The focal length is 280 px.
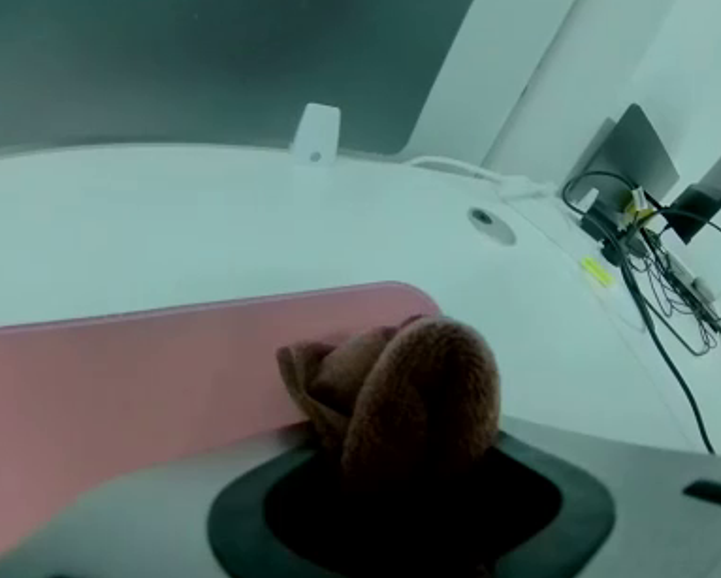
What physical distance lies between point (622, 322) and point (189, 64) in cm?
50.7

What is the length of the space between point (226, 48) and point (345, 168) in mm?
155

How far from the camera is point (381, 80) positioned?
22.8cm

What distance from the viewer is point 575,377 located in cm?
18.1

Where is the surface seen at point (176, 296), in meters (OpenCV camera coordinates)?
(-0.098, 0.004, 0.143)

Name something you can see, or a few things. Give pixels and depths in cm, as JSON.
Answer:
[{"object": "bunched brown cloth", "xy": [415, 388], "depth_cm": 7.0}]

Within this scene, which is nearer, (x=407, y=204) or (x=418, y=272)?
(x=418, y=272)

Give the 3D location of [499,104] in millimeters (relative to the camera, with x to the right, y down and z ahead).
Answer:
(315, -440, 543)

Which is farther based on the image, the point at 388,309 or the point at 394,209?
the point at 394,209

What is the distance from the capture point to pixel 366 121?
260 millimetres

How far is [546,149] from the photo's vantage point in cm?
52.5

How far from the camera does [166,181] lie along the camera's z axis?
19.6 cm

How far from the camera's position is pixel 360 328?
160 mm

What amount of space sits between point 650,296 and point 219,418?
2.019 ft

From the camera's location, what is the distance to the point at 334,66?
208mm

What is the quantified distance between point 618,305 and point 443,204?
27.4cm

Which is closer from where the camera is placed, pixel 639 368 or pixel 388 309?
pixel 388 309

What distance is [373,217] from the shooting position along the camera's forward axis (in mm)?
240
